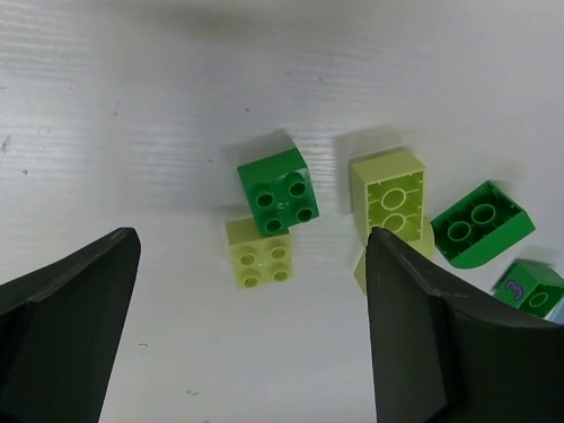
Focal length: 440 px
A grasp on the green lego at (275, 181) requires a jaw opening of about 0.030 metres.
The green square brick at (531, 288) and the green lego at (275, 181) are 0.198 metres apart.
Of the pair the green square brick at (531, 288) and the green lego at (275, 181), the one farther out is the green square brick.
